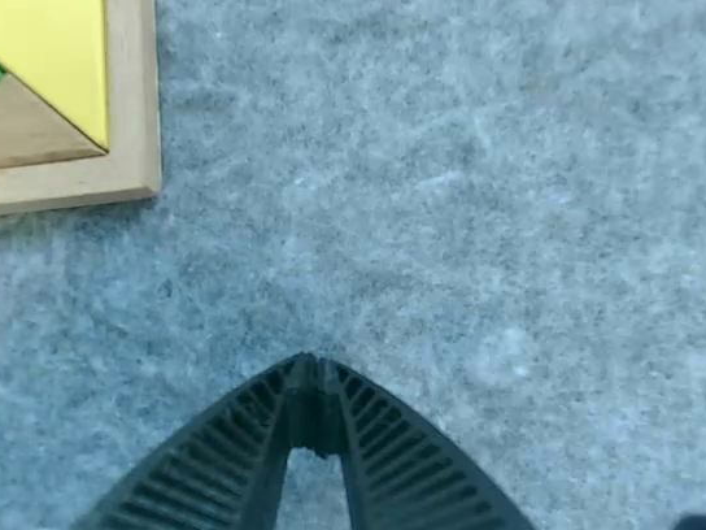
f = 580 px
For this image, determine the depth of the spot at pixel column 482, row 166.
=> approx. 5.5 inches
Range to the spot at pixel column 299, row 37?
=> approx. 5.9 inches
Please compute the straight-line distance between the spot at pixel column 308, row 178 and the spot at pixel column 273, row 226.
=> approx. 0.6 inches
